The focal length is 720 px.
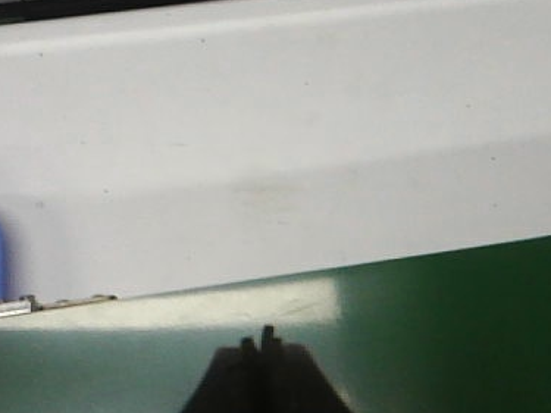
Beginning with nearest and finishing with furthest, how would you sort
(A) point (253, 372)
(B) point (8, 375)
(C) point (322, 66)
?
(A) point (253, 372)
(B) point (8, 375)
(C) point (322, 66)

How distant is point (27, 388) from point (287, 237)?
0.509ft

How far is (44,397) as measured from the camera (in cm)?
29.8

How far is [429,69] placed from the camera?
1.401 ft

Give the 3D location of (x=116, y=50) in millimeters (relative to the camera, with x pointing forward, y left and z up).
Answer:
(428, 94, 92)

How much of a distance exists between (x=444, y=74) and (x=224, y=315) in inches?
8.16

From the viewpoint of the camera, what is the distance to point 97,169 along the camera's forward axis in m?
0.401

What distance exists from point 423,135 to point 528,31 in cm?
9.4

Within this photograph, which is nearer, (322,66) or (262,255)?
(262,255)

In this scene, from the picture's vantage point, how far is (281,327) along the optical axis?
1.030ft

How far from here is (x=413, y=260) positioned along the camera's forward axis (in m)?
0.326

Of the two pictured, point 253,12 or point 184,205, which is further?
point 253,12

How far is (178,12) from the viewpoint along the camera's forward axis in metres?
0.436

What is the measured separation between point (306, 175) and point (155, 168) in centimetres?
8.5

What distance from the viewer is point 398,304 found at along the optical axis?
1.048 ft

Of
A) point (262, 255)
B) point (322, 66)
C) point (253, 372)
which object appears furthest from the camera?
point (322, 66)

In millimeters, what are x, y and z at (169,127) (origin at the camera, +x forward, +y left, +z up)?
(411, 60, 45)

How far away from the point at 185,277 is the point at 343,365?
0.352ft

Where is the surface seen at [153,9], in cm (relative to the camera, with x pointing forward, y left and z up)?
(43.7, 7.4, 11.8)

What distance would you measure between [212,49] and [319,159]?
0.308ft

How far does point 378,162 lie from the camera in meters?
0.407

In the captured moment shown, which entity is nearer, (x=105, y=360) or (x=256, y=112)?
(x=105, y=360)

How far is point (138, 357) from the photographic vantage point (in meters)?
0.305
